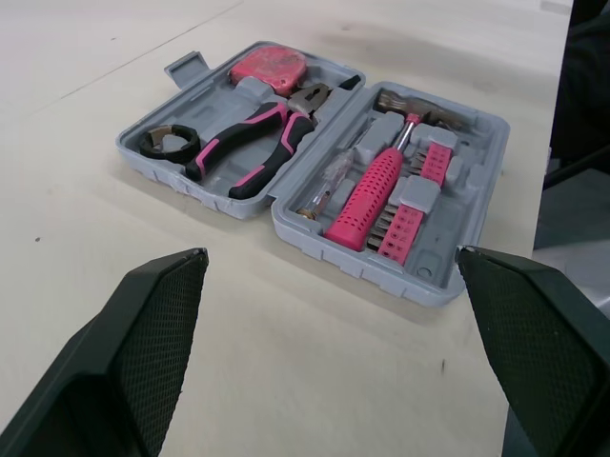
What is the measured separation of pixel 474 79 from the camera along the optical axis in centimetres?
39.4

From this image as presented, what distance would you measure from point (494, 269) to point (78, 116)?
0.346 metres

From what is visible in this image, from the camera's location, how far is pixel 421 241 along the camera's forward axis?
23.2 cm

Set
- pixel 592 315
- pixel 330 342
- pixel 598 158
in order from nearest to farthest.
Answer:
pixel 592 315 < pixel 330 342 < pixel 598 158

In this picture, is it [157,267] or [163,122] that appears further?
[163,122]

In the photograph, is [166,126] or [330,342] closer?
[330,342]

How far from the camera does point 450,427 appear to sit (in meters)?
0.172

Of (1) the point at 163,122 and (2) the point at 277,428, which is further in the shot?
(1) the point at 163,122

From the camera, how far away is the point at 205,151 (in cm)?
25.2

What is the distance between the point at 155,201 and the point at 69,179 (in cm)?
6.9

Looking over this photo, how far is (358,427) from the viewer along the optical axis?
17.1 cm

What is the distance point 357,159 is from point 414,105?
0.088 m

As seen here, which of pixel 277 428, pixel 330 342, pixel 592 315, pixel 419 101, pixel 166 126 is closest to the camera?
pixel 592 315

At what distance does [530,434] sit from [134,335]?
77mm

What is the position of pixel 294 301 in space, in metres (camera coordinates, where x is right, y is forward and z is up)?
(-0.004, 0.210, -0.041)

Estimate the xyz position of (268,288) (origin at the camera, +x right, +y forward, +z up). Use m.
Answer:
(-0.020, 0.214, -0.034)

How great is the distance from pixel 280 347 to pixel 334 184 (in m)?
0.115

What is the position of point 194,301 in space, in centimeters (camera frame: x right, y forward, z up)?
(-2.7, 9.3, -1.8)

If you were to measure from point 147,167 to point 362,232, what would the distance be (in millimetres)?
150

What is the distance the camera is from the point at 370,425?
172 mm

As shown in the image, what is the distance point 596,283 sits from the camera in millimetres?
307

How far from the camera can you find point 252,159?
271mm

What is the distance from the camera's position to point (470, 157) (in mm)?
288
